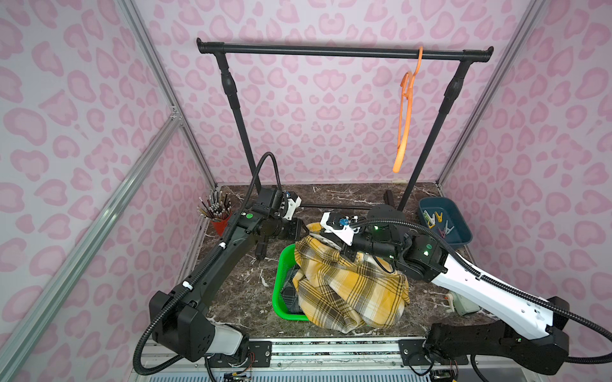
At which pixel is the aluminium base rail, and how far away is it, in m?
(290, 355), 0.765 m
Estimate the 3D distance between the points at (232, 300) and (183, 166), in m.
0.601
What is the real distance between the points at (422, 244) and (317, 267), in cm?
38.6
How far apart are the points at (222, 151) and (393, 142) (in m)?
0.800
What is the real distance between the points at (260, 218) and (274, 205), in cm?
8.5
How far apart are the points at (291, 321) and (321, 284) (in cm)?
21.0
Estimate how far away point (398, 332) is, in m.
0.795
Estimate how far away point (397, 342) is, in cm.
78.4
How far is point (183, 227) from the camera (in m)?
1.022
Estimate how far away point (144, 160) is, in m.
0.759
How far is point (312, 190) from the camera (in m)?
1.214
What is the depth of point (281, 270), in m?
0.840
